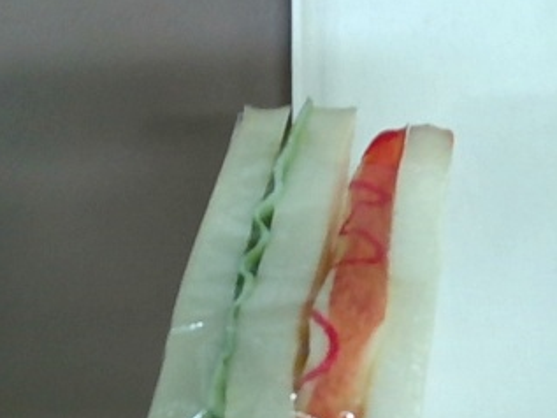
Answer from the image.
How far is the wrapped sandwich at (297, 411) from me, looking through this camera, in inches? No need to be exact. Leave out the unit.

4

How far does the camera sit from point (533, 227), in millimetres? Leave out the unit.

263

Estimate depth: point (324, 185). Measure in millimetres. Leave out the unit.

145

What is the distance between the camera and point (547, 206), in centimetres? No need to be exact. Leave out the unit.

26

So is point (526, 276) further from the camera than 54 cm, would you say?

no

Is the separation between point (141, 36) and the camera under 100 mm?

no

